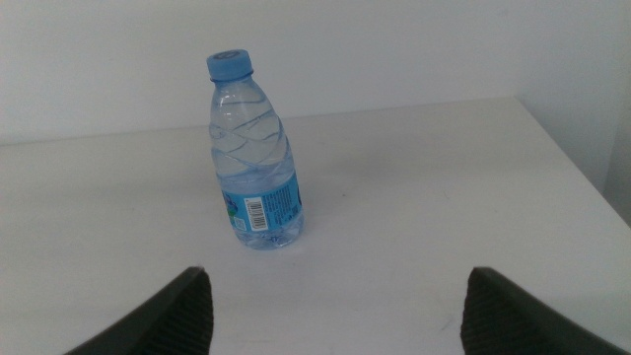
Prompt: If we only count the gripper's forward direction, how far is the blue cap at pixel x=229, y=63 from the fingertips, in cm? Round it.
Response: 22 centimeters along the approach axis.

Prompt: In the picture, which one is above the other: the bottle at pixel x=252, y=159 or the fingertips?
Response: In the picture, the bottle at pixel x=252, y=159 is above the fingertips.

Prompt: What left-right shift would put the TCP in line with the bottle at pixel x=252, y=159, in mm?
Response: Maybe 56 millimeters left.

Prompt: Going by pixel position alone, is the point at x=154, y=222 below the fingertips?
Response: No.

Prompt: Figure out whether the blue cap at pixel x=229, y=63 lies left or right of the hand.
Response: The blue cap at pixel x=229, y=63? left.

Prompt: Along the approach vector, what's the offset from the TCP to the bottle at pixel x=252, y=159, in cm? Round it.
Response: Something like 22 centimeters.

